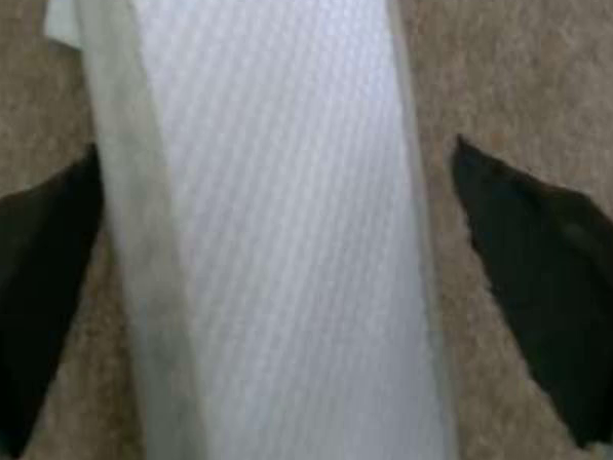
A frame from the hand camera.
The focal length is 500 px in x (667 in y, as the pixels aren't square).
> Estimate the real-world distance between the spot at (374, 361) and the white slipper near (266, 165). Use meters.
0.043 m
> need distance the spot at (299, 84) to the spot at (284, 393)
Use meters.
0.049 m
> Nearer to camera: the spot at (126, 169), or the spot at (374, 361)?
the spot at (126, 169)
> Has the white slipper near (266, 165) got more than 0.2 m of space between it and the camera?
no
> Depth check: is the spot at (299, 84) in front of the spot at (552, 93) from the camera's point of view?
yes
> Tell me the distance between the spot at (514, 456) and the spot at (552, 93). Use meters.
0.099 m
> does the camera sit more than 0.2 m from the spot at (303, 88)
no
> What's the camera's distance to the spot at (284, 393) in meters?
0.100 m
